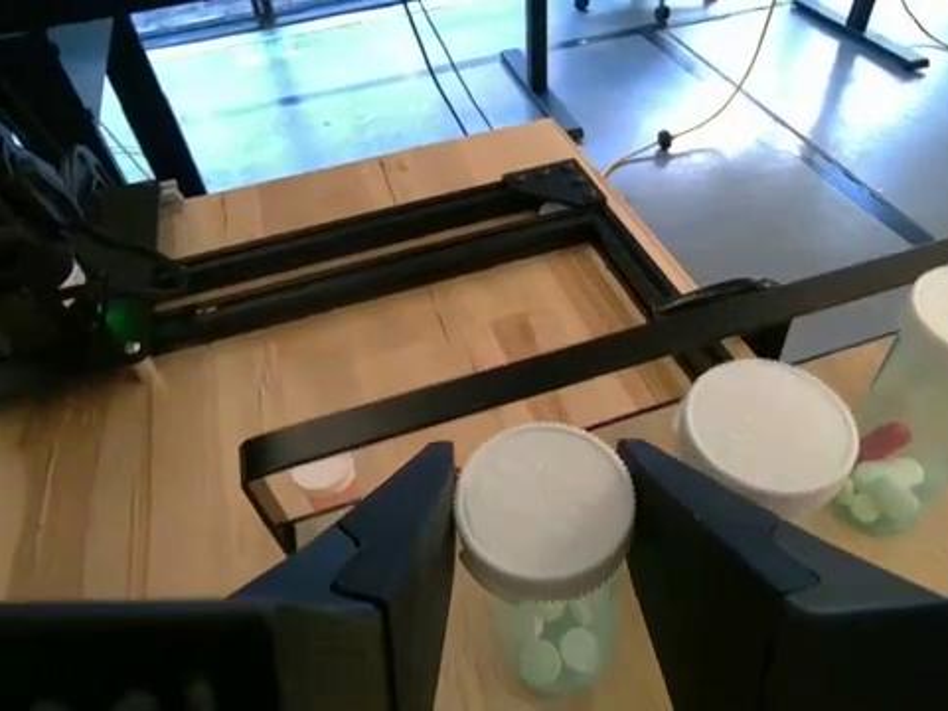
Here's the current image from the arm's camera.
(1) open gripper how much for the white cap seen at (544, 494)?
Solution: approximately 2.5 centimetres
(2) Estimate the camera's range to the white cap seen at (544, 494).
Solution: approximately 9.1 centimetres
